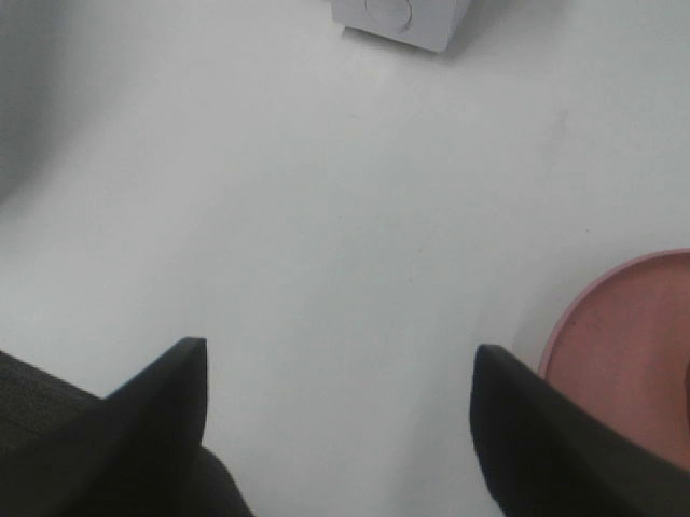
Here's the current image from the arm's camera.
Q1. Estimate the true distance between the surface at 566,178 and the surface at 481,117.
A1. 7.1 cm.

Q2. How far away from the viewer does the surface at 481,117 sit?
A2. 38.1 cm.

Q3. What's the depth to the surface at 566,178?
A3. 35.9 cm.

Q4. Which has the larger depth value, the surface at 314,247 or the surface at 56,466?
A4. The surface at 314,247.

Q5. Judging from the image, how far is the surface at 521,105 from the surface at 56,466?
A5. 37.6 cm.

